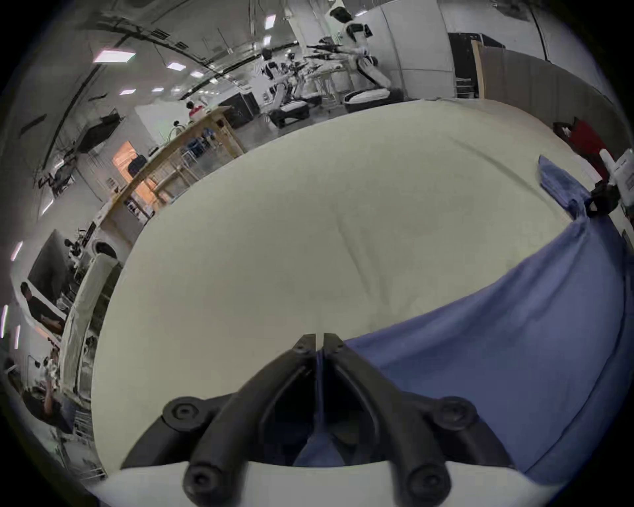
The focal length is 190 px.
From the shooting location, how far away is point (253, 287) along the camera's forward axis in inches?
8.15

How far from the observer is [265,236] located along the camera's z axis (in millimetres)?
259

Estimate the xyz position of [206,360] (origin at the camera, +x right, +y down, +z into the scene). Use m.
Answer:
(-0.124, 0.119, 0.164)

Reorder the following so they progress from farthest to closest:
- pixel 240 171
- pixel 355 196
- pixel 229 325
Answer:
pixel 240 171
pixel 355 196
pixel 229 325

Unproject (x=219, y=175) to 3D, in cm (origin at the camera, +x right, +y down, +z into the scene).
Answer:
(-36.0, -28.8, 59.2)

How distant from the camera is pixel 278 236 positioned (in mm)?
249

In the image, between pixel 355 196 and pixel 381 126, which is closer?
pixel 355 196

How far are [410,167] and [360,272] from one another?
8.13 inches

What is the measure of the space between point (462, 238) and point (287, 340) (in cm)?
20.0

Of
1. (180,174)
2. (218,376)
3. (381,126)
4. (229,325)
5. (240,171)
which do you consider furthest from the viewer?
(180,174)

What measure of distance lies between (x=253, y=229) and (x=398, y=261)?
21.6 centimetres

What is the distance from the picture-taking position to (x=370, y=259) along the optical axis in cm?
18.0

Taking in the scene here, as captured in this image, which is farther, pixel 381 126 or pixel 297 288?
pixel 381 126

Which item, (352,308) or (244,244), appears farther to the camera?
(244,244)

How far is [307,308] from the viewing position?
0.170 metres

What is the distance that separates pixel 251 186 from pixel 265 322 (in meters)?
0.335

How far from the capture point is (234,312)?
194 mm

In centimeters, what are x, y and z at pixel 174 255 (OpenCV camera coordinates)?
(-32.3, 0.4, 34.4)

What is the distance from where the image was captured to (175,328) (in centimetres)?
20.9

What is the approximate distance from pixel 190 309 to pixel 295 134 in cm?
65.0

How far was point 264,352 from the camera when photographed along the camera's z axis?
0.505ft

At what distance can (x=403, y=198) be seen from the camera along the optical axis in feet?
0.714

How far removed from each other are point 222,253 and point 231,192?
0.227 metres
